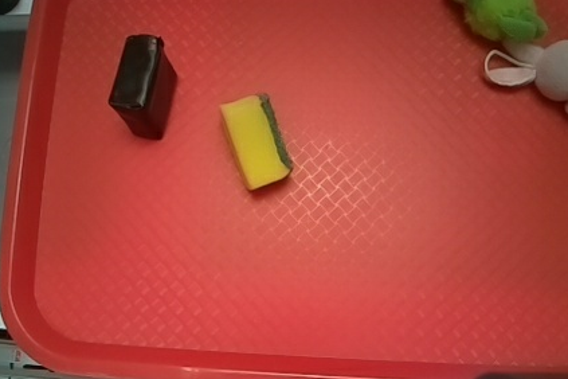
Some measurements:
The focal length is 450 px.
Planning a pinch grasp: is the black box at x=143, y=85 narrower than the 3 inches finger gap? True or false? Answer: True
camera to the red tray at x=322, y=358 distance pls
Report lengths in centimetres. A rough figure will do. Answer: Around 28 centimetres
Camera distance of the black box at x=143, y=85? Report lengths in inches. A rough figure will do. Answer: Around 10 inches
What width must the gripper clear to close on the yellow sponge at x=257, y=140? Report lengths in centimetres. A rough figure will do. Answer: Around 3 centimetres
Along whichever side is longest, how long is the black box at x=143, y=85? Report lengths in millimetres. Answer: Around 62 millimetres
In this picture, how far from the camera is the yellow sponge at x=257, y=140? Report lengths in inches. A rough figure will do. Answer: Around 11 inches
